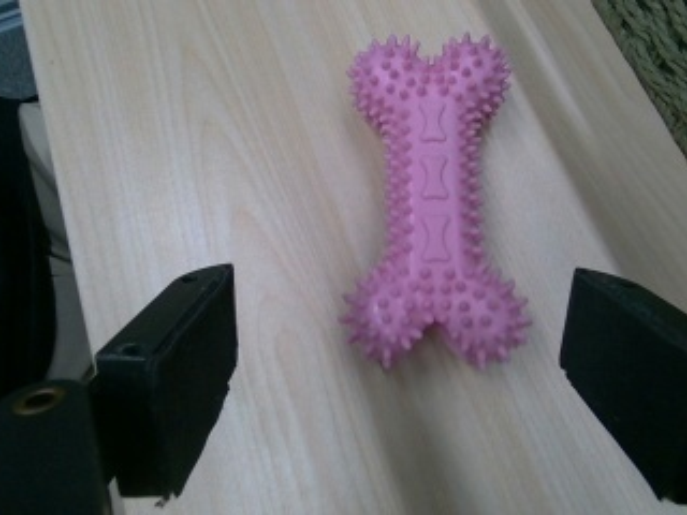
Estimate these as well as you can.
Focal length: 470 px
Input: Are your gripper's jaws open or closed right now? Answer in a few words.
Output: They are open.
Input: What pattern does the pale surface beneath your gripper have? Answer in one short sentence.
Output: It has a light wood-grain pattern.
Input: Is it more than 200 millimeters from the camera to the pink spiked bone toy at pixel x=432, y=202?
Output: no
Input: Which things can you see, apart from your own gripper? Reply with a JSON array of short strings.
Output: ["pink spiky bone-shaped toy", "light wood-grain surface", "green textured material"]
